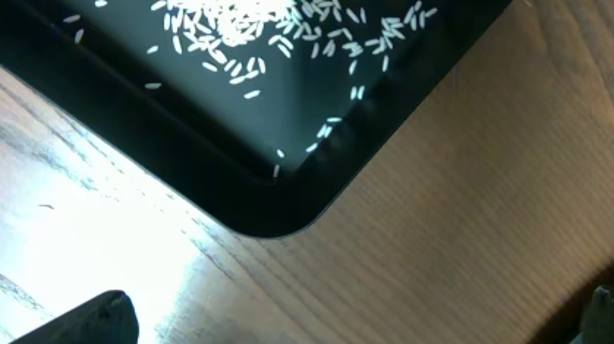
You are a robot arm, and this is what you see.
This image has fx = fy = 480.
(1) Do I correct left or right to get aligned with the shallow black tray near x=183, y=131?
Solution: left
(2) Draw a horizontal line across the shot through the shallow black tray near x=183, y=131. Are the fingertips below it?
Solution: yes
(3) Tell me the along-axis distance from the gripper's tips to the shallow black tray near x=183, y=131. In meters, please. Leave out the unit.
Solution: 0.112
